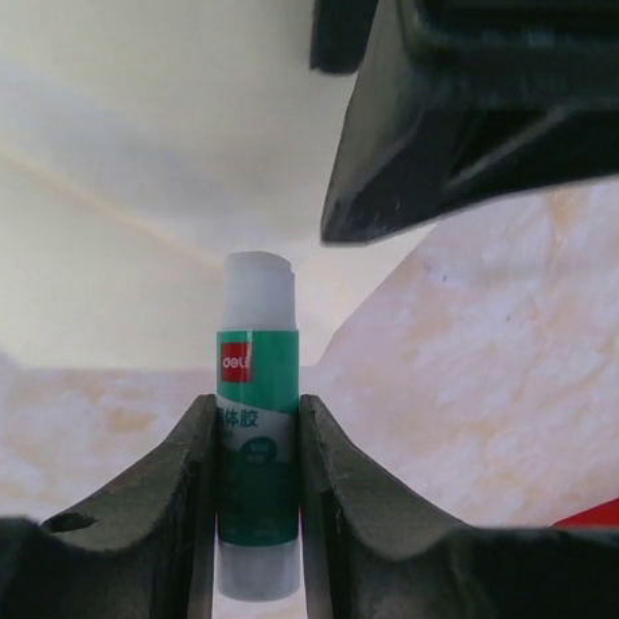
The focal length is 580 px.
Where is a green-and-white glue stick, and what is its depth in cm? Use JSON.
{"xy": [259, 518], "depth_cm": 12.5}
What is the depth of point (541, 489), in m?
0.428
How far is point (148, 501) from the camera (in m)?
0.082
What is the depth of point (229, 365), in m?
0.130
